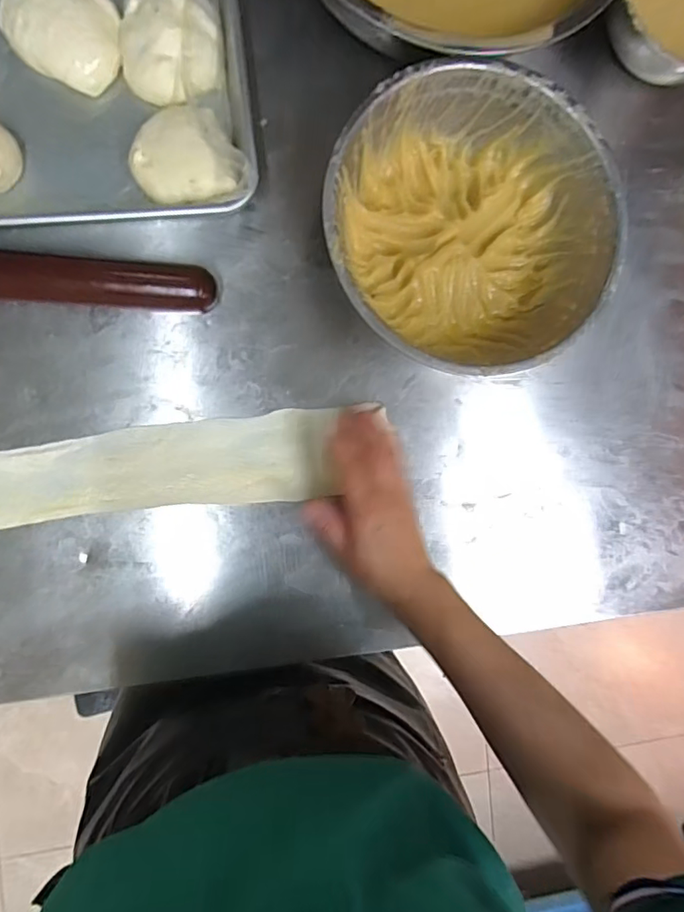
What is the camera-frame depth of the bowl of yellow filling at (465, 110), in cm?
45.3
